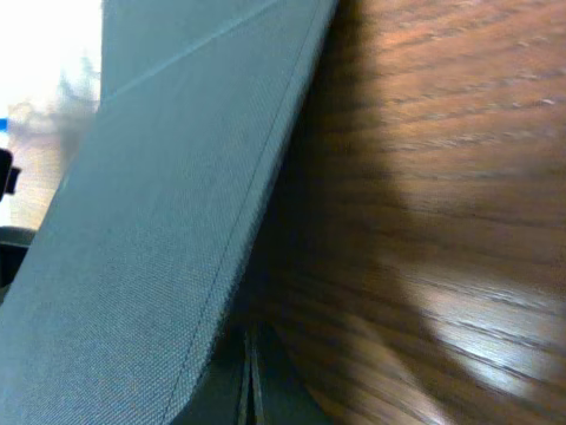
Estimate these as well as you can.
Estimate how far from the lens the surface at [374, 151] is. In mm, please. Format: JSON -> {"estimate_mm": 98}
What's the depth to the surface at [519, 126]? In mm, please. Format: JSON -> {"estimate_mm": 75}
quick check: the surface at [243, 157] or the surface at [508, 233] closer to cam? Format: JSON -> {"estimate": "surface at [508, 233]"}
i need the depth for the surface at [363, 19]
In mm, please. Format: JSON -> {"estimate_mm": 99}
